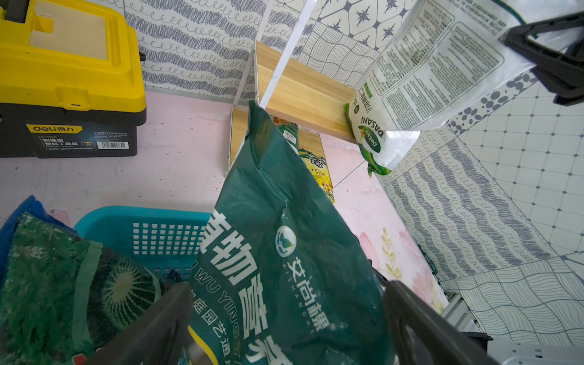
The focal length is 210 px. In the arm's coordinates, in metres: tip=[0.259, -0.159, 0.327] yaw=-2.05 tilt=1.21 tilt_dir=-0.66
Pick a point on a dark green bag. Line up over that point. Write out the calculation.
Dark green bag: pixel (284, 253)
Where the gripper would land: (243, 318)
Error right in the image ≈ 0.007 m
Error up in the image ≈ 0.025 m
Image right, in the arm's axes = (cos(yaw), sin(yaw)) = (cos(-2.05), sin(-2.05)) = (-0.461, -0.887)
Image up, in the arm's axes = (-sin(yaw), cos(yaw)) = (0.887, -0.461)
Move = error right × image right + error up × image up = 0.007 × (-0.461, -0.887) + 0.025 × (0.887, -0.461) = (0.019, -0.018) m
Target = tip + move = (0.259, -0.159) + (0.019, -0.018) = (0.278, -0.177) m
Length of the move = √(0.019² + (-0.018)²) = 0.026 m
Lined up already (within 0.02 m)? 0.026 ≥ 0.02, so no
